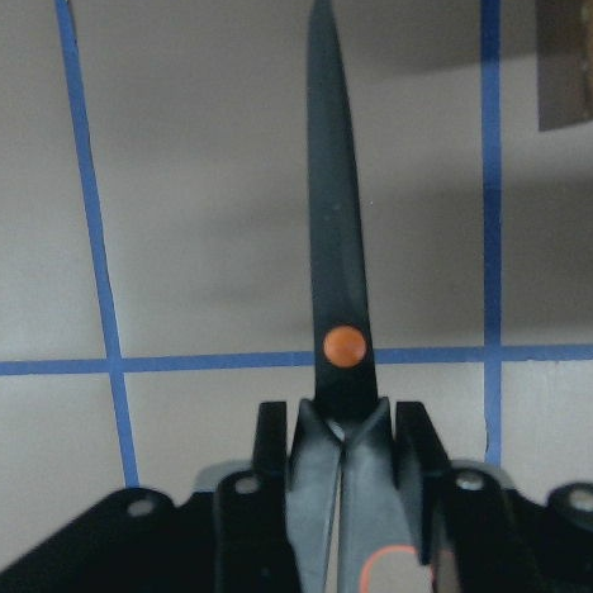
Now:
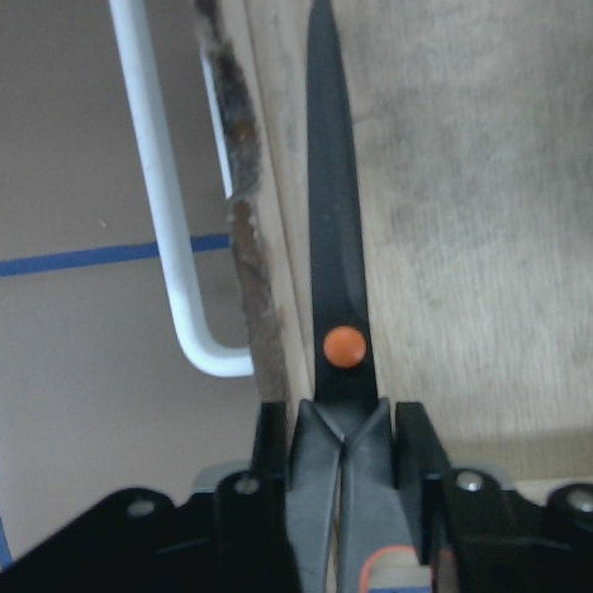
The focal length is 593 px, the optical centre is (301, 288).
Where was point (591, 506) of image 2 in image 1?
on the gripper
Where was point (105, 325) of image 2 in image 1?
out of view
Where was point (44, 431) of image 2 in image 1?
[156, 62]
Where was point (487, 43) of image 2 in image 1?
out of view
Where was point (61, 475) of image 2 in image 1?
[170, 122]
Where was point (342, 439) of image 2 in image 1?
moved
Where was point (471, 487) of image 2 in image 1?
on the gripper
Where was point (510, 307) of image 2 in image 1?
out of view
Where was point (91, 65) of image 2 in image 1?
out of view
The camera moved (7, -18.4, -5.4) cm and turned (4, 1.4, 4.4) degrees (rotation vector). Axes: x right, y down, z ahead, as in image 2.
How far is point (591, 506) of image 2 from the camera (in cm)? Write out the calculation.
In image 1: it moves with the camera, so can't triangulate
Depth ≈ 10.1 cm
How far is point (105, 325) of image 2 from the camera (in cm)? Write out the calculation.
In image 1: out of view, so can't triangulate
Depth ≈ 36.4 cm
